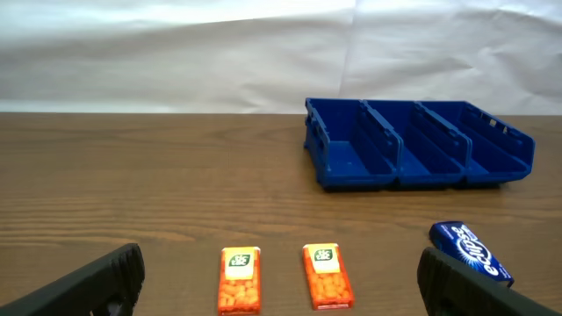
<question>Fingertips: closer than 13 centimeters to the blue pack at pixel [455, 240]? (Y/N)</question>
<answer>N</answer>
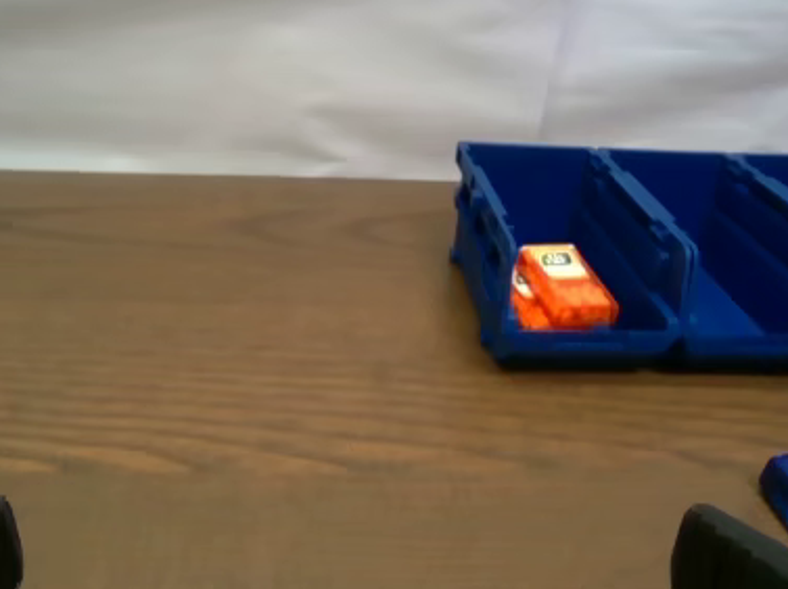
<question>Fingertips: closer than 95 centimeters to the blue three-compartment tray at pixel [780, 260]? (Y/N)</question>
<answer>Y</answer>
